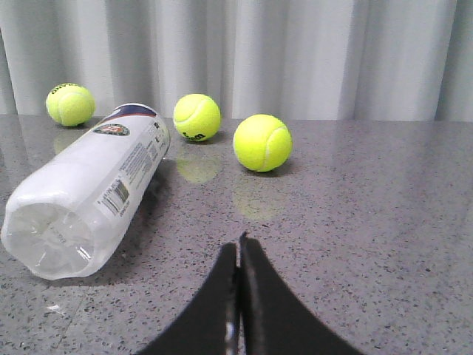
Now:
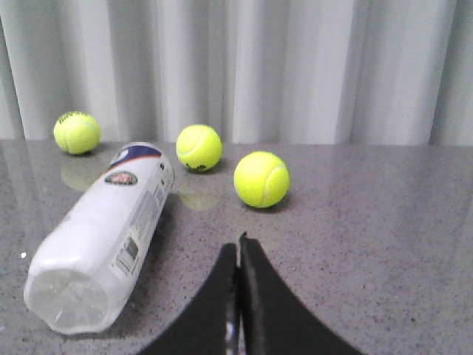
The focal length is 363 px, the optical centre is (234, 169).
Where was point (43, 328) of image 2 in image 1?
[25, 275]
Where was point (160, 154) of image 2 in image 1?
[154, 114]
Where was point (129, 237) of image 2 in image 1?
[118, 180]
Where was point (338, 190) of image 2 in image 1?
[343, 158]
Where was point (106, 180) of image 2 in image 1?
[95, 130]
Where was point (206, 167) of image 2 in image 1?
[204, 136]
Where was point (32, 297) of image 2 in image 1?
[10, 237]
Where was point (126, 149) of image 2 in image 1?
[119, 108]
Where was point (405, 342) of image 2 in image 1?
[420, 290]
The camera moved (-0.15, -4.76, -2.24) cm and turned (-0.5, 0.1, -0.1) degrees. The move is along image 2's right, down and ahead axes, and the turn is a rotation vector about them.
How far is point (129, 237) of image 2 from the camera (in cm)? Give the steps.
Match in image 1: (118, 180)
Lens distortion: small
Corrected for the turn = (118, 180) rotated by (0.5, -0.1, 0.1) degrees = (117, 177)
Parallax in y = 177 − 237 = -60 px
Pixels from centre = 177 − 169 = 8 px
Depth = (focal length × move down − pixels from centre × move ahead) ÷ parallax = (363 × (-4.76) − 8 × (-2.24)) ÷ (-60) = (-1727.88 − (-17.92)) ÷ (-60) = -1709.96 ÷ (-60) = 28.5 cm
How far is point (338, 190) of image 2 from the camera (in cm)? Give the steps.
Match in image 1: (343, 158)
Lens distortion: small
Corrected for the turn = (343, 158) rotated by (0.5, -0.1, 0.1) degrees = (342, 155)
Parallax in y = 155 − 190 = -35 px
Pixels from centre = 155 − 169 = -14 px
Depth = (focal length × move down − pixels from centre × move ahead) ÷ parallax = (363 × (-4.76) − (-14) × (-2.24)) ÷ (-35) = (-1727.88 − 31.36) ÷ (-35) = -1759.24 ÷ (-35) = 50.3 cm
